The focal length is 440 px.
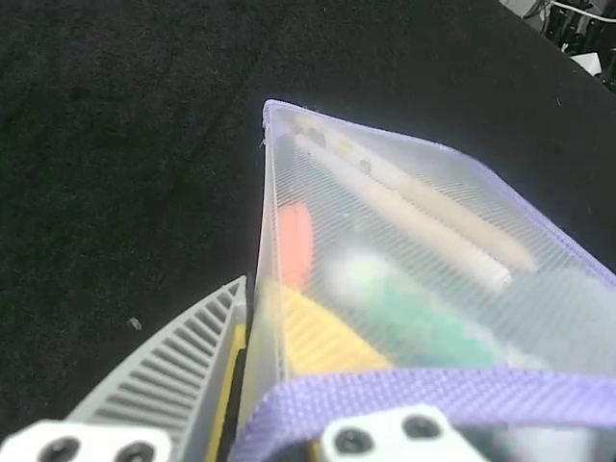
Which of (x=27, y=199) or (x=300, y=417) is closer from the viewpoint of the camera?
(x=300, y=417)

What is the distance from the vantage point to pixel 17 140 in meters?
0.213

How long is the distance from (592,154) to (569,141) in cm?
2.1

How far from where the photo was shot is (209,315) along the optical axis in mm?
113

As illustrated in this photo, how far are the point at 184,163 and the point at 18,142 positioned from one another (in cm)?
7.8

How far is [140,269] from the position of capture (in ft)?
0.717

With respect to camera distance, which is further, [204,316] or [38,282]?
[38,282]

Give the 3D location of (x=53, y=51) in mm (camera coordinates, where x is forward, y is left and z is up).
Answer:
(221, 123, 87)

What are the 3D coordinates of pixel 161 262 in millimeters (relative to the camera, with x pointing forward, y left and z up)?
(221, 69, -19)

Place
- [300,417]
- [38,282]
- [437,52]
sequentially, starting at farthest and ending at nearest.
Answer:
[437,52], [38,282], [300,417]

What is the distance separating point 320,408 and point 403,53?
252mm

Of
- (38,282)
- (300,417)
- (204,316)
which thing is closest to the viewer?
(300,417)

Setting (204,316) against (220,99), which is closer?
(204,316)

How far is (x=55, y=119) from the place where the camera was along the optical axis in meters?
0.217

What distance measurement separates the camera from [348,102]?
0.265 metres

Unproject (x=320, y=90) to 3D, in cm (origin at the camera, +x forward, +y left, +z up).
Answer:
(26.0, -1.4, 8.0)

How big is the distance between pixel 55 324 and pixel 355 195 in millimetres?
161

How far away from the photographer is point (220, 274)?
228 mm

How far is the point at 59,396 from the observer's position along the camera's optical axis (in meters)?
0.204

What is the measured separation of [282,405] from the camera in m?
0.078

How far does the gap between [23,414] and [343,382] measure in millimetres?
188

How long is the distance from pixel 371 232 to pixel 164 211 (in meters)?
0.107

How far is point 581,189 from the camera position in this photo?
304 millimetres
